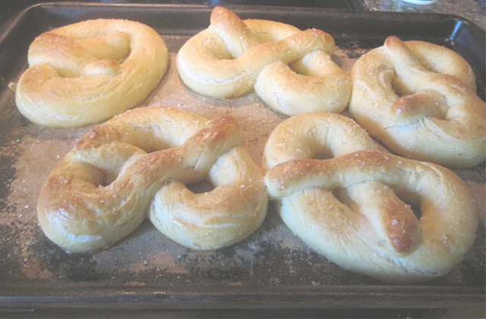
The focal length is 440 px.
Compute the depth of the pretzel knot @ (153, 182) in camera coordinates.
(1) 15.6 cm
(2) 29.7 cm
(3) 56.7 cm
(2)

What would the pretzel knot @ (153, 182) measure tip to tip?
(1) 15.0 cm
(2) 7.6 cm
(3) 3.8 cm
(1)

